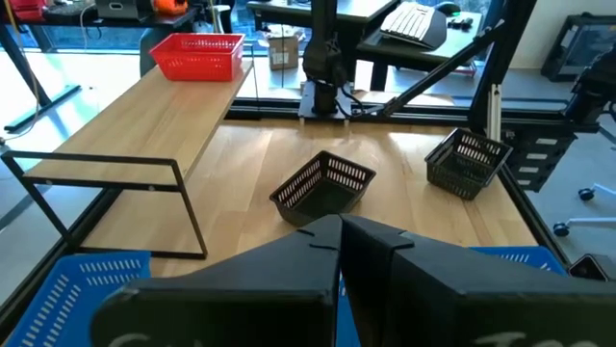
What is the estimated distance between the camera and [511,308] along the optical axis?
3.9cm

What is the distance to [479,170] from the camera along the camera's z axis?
647mm

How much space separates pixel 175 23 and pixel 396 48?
172.6 centimetres

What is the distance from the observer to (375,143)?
723 mm

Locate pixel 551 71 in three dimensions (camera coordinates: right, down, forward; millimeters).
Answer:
(2635, -1149, 3378)

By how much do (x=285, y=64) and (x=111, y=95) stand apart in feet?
6.007

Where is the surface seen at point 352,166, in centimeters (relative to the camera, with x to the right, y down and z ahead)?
(7.7, -1.9, 57.0)

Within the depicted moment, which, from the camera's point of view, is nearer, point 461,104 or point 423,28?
point 461,104

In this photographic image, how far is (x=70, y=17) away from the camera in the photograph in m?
2.065

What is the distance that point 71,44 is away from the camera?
3.531m

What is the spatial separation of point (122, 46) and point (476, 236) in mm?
4231

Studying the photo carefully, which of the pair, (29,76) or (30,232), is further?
(29,76)

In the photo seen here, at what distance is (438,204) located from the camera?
1.846 feet

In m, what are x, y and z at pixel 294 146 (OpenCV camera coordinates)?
(-0.038, -0.067, 0.710)

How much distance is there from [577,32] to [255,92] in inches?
149.75

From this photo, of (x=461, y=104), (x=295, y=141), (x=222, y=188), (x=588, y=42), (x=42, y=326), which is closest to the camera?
(x=42, y=326)

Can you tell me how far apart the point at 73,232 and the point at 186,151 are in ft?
0.808

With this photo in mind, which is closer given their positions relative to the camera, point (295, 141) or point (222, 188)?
point (222, 188)

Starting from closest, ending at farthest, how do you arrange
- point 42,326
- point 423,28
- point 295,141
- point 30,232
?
point 42,326 → point 295,141 → point 423,28 → point 30,232

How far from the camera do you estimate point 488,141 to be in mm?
641

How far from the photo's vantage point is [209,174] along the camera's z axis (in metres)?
0.629

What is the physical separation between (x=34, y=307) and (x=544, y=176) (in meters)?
1.089

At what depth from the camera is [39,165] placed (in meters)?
0.391
